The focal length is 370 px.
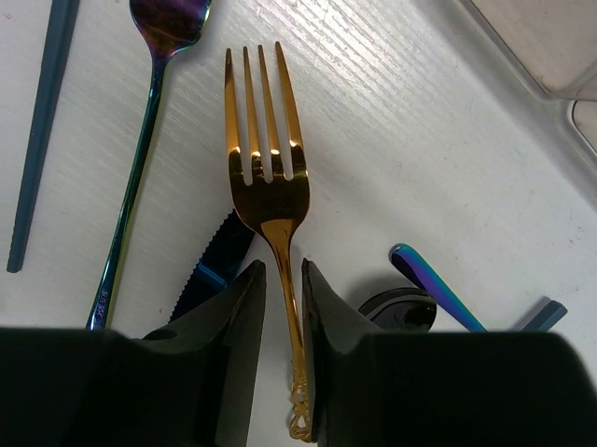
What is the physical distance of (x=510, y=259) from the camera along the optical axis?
6.68 inches

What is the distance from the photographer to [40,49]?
12.4 centimetres

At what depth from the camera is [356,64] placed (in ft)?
0.436

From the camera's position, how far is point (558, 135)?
0.149m

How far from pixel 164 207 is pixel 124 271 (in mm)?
36

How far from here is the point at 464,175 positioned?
15.2cm

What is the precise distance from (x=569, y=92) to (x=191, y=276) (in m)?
0.171

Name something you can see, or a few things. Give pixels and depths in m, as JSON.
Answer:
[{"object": "blue serrated knife", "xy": [219, 256], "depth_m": 0.157}, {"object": "black spoon bowl", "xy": [396, 308], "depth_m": 0.150}, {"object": "iridescent handle", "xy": [434, 284], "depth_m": 0.170}, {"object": "gold fork", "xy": [266, 178], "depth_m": 0.135}, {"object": "blue-grey stick", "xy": [37, 140], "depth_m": 0.134}, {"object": "purple utensil", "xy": [150, 122], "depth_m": 0.134}]

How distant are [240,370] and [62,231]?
10.0cm

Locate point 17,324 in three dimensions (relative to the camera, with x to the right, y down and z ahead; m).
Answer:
(-0.128, 0.043, 0.164)

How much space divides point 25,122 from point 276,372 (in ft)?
0.501

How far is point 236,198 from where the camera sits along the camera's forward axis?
0.433 ft

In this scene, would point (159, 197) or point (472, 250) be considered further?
point (472, 250)

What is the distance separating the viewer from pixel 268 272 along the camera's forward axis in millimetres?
163

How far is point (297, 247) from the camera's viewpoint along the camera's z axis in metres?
0.159

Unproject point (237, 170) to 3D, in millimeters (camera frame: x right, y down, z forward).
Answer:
(-22, -21, 131)

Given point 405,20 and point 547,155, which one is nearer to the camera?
point 405,20

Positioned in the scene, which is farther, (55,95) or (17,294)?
(17,294)
